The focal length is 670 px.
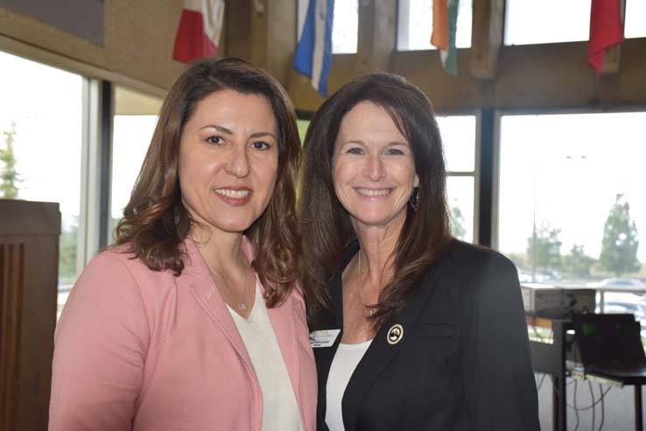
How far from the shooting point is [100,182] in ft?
19.5

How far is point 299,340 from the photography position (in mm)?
1795

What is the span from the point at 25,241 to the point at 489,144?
722 centimetres

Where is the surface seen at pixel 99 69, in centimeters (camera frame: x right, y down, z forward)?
(-189, -123, 568)

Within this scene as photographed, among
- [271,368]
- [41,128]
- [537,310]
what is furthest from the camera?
[41,128]

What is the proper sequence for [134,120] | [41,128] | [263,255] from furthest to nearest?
[134,120] > [41,128] > [263,255]

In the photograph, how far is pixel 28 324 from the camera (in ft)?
4.79

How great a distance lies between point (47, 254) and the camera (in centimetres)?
151

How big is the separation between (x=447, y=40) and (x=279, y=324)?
5.38 metres

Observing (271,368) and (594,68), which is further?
(594,68)

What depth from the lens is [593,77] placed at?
7.65 metres

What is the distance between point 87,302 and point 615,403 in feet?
20.5

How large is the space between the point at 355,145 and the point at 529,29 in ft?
22.4

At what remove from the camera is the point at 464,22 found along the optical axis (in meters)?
8.28

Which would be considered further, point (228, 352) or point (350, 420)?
point (350, 420)

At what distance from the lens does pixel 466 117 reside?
27.2 feet

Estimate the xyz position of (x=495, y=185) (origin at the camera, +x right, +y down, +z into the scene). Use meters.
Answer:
(2.09, -0.36, 8.11)

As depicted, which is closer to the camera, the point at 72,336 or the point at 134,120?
the point at 72,336

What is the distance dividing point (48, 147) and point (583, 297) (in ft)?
13.6

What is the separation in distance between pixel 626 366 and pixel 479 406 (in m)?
2.56

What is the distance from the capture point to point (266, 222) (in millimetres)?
2006

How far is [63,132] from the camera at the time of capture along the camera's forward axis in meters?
5.52

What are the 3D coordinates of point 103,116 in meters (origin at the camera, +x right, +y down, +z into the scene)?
(-1.94, -0.88, 5.94)
